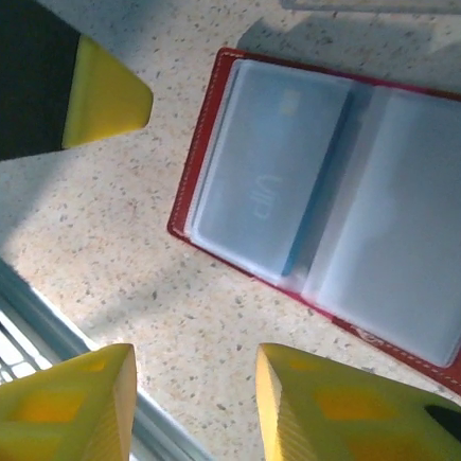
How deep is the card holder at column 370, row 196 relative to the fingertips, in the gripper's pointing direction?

Approximately 8.5 cm.

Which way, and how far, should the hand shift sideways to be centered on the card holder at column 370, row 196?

Roughly 7.1 cm to the right for the card holder at column 370, row 196.

